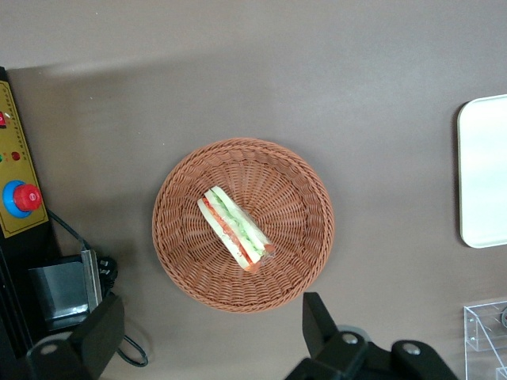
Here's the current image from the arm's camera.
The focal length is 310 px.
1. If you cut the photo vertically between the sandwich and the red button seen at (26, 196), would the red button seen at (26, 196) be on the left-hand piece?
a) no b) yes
b)
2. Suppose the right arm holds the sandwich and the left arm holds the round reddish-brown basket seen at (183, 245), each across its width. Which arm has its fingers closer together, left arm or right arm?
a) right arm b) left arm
a)
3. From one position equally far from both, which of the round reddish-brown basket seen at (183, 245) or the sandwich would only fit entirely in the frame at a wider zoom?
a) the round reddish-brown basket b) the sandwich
a)
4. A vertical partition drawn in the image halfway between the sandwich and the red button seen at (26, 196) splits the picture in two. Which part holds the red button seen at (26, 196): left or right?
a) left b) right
a)
